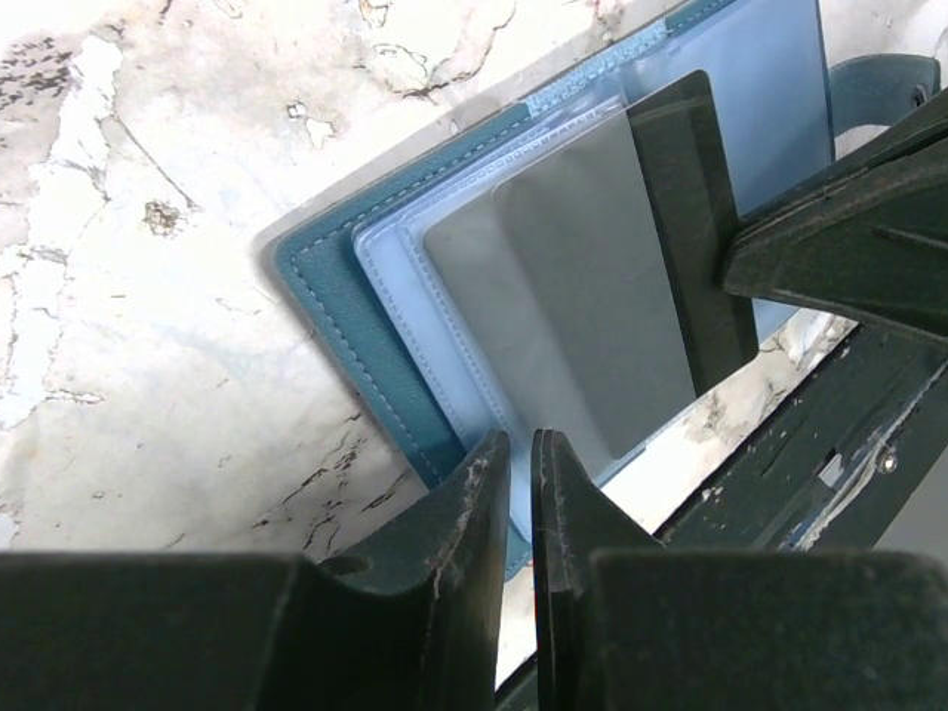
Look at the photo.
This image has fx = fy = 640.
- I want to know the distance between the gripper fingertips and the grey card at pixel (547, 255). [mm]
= 44
